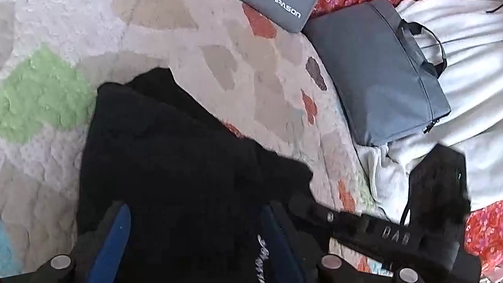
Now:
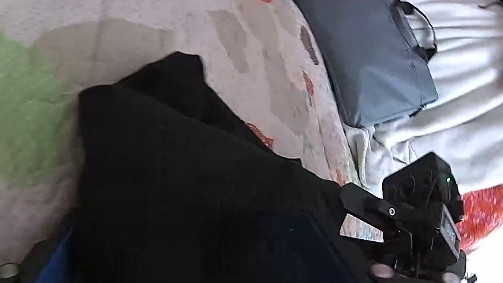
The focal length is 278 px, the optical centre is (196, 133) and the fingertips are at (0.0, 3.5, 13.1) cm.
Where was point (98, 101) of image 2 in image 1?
[108, 92]
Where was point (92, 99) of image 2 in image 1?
[102, 91]
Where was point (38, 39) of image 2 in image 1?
[79, 62]
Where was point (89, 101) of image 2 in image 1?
[101, 92]
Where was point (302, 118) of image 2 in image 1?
[295, 130]
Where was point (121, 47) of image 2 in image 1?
[129, 68]
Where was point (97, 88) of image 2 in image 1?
[108, 86]
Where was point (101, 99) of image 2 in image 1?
[109, 91]
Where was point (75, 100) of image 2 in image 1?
[96, 93]
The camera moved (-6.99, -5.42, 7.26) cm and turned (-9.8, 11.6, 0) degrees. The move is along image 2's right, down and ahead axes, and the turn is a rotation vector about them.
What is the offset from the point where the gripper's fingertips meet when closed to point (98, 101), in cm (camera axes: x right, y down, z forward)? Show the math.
In image 1: (108, 92)
Lens distortion: small
With the camera's turn undone = (108, 92) rotated by (9.8, -11.6, 0) degrees = (35, 35)
Shift in y = 35 - 101 = -66 px
Pixels from centre = 35 - 133 = -98 px
Depth = (focal length * move down - pixels from centre * move ahead) / shift = (278 * (-5.42) - (-98) * 7.26) / (-66) = (-1506.76 - (-711.48)) / (-66) = -795.28 / (-66) = 12.0 cm
Right of the camera ≈ -4.4 cm
Down from the camera ≈ -1.5 cm
Offset = (right, down, depth) - fingertips = (-4.4, -1.5, 12.0) - (0.0, 3.5, 13.1) = (-4.4, -5.0, -1.1) cm
Is that point where the fingertips would close? no
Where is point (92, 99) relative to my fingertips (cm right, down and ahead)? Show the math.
In image 1: (102, 91)
Lens distortion: small
With the camera's turn undone = (102, 91) rotated by (9.8, -11.6, 0) degrees = (27, 33)
Shift in y = 33 - 99 = -66 px
Pixels from centre = 33 - 133 = -100 px
Depth = (focal length * move down - pixels from centre * move ahead) / shift = (278 * (-5.42) - (-100) * 7.26) / (-66) = (-1506.76 - (-726)) / (-66) = -780.76 / (-66) = 11.8 cm
Right of the camera ≈ -4.7 cm
Down from the camera ≈ -1.5 cm
Offset = (right, down, depth) - fingertips = (-4.7, -1.5, 11.8) - (0.0, 3.5, 13.1) = (-4.7, -5.0, -1.3) cm
Is that point where the fingertips would close? no
